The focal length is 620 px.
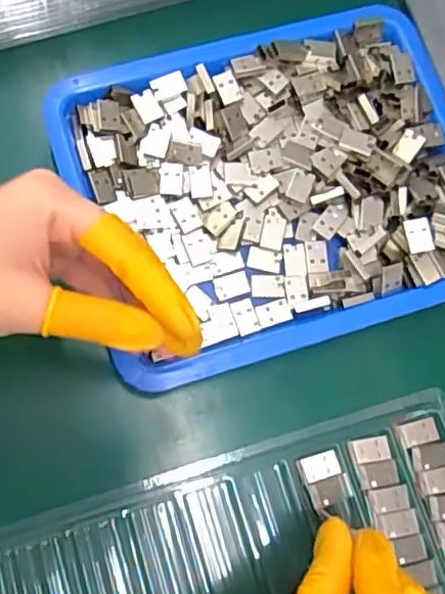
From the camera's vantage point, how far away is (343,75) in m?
0.350

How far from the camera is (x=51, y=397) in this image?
32.9cm

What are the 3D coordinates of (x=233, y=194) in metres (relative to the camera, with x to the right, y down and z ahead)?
(0.005, -0.056, 0.338)

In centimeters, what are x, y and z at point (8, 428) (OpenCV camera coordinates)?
(-11.2, 6.8, 31.9)

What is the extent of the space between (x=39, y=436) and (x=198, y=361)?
9.3 centimetres

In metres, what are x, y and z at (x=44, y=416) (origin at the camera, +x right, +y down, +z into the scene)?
(-0.094, 0.062, 0.325)

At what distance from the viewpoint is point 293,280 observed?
337 mm

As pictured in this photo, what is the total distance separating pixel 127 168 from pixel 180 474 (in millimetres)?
160

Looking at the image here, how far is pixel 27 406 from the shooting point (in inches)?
12.82

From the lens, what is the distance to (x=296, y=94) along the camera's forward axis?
0.347 meters

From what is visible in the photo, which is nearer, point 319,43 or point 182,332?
point 182,332

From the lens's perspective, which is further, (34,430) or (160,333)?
(34,430)

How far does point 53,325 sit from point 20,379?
0.332 ft

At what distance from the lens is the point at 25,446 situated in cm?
31.7

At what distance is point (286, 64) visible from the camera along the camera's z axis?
1.136 ft

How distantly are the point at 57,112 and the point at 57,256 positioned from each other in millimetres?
96

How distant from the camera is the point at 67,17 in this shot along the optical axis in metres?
0.348

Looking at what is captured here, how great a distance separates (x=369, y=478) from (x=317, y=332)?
7.7 centimetres

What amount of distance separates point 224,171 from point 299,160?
4.2cm

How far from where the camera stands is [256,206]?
339mm
